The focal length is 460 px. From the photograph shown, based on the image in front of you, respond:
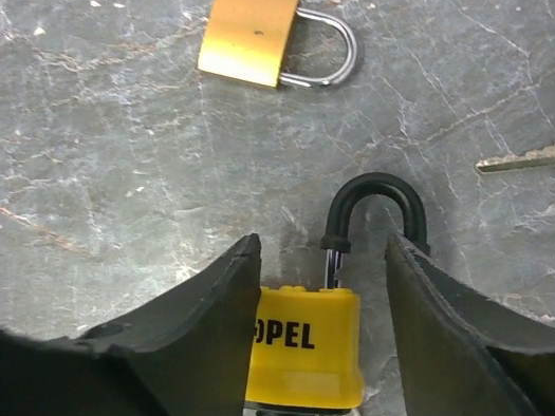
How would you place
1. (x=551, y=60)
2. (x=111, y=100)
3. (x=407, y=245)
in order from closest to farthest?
1. (x=407, y=245)
2. (x=551, y=60)
3. (x=111, y=100)

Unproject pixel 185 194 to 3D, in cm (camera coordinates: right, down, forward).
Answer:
(-3.5, -0.5, 18.1)

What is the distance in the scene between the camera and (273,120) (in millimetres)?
177

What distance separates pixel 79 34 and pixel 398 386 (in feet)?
0.616

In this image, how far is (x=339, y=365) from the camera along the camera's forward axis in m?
0.137

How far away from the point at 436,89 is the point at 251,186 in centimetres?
8.0

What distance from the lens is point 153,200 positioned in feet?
0.603

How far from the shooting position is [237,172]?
0.585ft

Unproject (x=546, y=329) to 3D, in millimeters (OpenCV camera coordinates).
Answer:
(44, 20, 71)

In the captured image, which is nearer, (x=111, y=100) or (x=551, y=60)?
(x=551, y=60)

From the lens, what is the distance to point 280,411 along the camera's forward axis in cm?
14.4

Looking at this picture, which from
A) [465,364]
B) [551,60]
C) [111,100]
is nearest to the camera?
[465,364]

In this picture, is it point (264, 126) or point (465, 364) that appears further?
point (264, 126)

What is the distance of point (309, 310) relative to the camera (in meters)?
0.141

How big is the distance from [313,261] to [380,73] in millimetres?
76

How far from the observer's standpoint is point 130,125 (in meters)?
0.188

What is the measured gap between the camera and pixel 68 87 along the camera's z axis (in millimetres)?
195

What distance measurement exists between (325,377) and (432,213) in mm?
70

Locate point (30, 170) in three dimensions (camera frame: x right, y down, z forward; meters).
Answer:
(-0.099, -0.015, 0.195)

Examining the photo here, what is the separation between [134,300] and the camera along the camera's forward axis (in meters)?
0.182

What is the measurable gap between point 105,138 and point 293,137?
7.6 centimetres

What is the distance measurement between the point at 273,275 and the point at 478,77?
0.352 ft

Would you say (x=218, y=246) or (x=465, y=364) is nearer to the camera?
(x=465, y=364)
